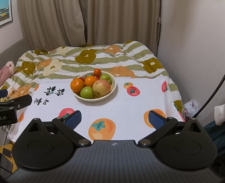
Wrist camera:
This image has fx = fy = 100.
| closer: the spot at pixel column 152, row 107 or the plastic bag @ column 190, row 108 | the spot at pixel column 152, row 107 |
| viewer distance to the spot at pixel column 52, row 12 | 99.4 cm |
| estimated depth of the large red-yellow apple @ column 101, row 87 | 38.4 cm |
